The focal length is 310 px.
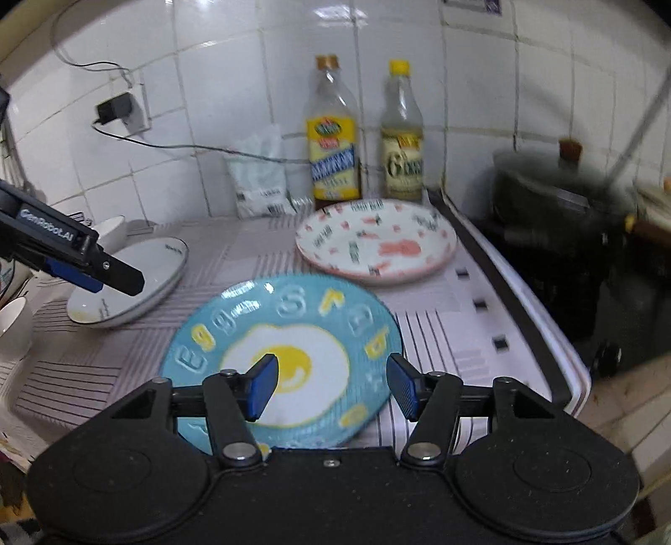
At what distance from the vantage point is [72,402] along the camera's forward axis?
0.758 ft

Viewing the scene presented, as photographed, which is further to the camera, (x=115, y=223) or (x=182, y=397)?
(x=115, y=223)

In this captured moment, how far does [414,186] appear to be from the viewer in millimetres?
448

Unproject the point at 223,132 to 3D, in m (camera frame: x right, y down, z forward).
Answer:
(-0.181, -0.268, 0.463)

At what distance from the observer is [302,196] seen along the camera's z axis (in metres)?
0.54

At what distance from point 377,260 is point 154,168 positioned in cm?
44.7

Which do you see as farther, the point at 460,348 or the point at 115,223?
the point at 115,223

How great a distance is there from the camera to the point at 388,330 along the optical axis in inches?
9.79

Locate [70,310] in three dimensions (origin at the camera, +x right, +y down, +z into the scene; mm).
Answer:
(-339, 26, 306)

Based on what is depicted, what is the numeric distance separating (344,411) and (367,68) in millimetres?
485

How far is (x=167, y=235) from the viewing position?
50.6cm

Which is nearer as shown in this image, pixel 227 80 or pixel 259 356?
pixel 259 356

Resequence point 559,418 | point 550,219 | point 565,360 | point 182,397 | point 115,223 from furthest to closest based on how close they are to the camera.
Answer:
point 115,223, point 550,219, point 565,360, point 182,397, point 559,418

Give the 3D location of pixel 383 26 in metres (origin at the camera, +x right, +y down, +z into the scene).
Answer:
(0.084, -0.417, 0.359)

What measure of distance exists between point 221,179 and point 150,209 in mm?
169

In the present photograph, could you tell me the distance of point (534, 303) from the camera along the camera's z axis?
29.4cm

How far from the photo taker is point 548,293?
36.0 cm

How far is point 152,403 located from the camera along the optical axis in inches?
3.15

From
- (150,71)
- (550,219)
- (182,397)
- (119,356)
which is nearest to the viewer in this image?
(182,397)

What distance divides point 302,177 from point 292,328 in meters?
0.33

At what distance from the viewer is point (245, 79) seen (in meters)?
0.41

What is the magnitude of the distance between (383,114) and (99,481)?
0.49 meters

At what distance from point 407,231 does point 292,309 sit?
20.8 centimetres
